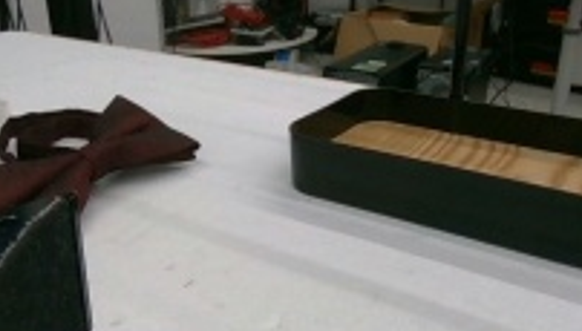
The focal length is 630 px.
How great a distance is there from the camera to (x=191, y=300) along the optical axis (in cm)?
22.7

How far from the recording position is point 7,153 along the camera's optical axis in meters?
0.346

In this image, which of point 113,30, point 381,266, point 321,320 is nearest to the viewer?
point 321,320

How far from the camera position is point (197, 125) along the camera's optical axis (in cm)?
41.0

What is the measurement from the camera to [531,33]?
9.145 ft

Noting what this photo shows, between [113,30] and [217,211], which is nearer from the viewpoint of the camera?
[217,211]

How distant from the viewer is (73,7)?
4.791 feet

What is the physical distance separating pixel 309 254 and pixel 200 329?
62 mm

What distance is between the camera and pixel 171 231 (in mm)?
276

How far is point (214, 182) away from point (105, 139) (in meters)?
0.059

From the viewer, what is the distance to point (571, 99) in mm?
2541

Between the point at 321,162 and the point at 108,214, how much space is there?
103 millimetres

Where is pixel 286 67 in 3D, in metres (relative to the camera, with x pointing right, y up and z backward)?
(-0.022, 0.445, -2.904)

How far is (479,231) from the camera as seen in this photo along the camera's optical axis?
26.5 centimetres

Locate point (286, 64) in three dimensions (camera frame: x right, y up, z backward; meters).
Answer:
(-0.022, 0.463, -2.933)

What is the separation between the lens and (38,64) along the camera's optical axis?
0.562m

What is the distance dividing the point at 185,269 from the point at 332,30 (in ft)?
10.412

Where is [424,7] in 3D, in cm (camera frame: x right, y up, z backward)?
(70.9, 83.8, -338.7)

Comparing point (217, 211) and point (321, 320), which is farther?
point (217, 211)

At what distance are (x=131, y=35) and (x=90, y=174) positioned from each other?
2387mm

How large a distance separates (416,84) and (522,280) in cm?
167.1

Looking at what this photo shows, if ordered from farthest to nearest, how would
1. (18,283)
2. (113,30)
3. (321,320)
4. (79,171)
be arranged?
(113,30)
(79,171)
(321,320)
(18,283)

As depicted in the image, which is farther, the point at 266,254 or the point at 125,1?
the point at 125,1
